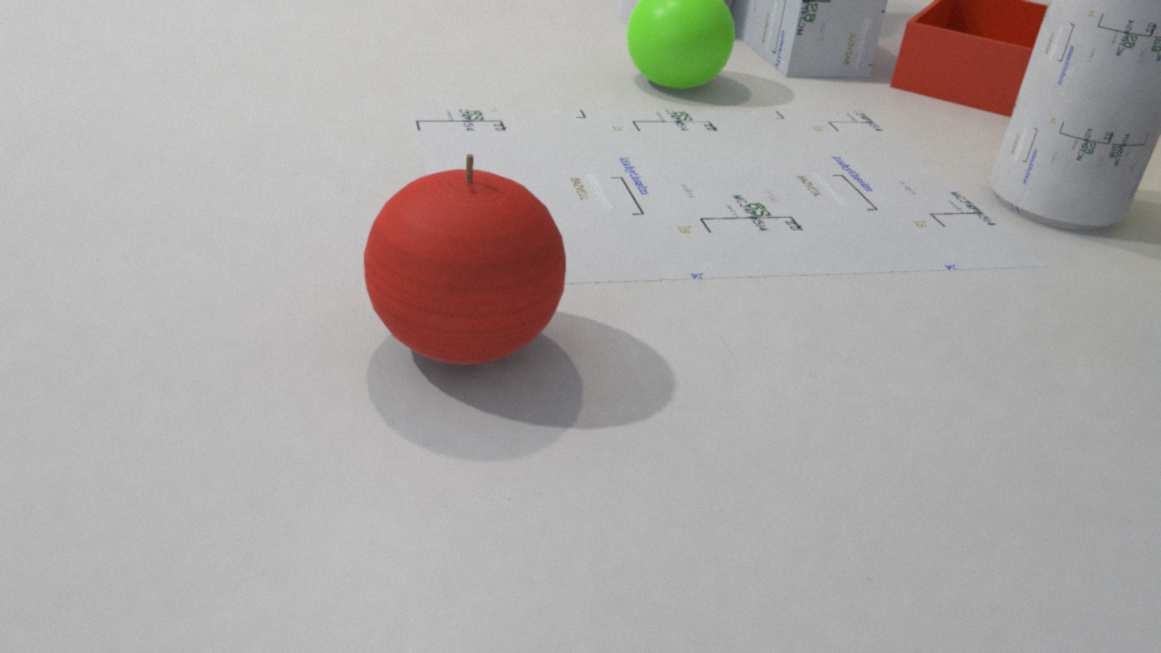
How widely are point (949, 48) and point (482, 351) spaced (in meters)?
0.483

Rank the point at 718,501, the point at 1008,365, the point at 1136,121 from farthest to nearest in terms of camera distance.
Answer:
the point at 1136,121 > the point at 1008,365 > the point at 718,501

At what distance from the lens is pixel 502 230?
0.354 m

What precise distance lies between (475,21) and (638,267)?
1.252 feet

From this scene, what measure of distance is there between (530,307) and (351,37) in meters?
0.427

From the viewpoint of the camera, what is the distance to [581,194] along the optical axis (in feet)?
1.740

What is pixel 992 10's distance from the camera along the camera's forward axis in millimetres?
805

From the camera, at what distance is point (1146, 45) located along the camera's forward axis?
0.491 meters

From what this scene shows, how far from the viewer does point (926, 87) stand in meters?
0.717

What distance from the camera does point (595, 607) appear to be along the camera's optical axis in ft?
0.969

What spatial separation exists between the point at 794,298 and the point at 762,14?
1.227 feet

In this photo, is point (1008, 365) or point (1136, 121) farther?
point (1136, 121)

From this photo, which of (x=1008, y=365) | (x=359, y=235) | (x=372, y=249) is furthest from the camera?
(x=359, y=235)

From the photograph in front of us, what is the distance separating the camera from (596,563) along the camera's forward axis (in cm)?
31.0

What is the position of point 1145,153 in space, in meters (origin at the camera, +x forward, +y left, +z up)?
(0.527, -0.292, 0.089)

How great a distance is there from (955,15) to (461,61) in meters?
0.410

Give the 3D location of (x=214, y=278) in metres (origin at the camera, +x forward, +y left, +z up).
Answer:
(0.428, 0.154, 0.020)

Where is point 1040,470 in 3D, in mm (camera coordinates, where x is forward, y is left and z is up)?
(369, -167, -52)

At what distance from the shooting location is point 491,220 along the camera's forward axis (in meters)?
0.354

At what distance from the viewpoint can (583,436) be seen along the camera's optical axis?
1.185 feet

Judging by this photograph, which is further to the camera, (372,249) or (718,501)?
(372,249)

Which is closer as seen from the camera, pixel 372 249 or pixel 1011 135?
pixel 372 249

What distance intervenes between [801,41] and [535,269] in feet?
1.422
